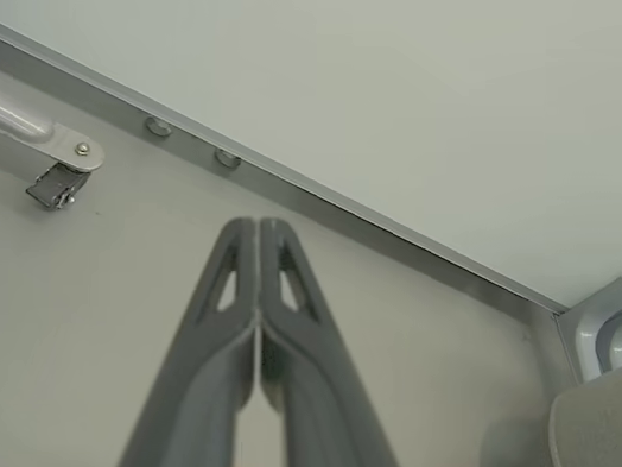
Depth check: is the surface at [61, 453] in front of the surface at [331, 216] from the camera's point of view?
yes
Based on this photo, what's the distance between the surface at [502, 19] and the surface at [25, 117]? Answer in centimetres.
47.5 cm
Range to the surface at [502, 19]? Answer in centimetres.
57.9 cm
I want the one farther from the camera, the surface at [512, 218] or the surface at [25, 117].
the surface at [512, 218]
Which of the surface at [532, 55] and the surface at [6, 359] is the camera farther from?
the surface at [532, 55]
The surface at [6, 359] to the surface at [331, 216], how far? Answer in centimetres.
48.8 cm
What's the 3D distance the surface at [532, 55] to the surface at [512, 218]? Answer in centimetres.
23.5 cm
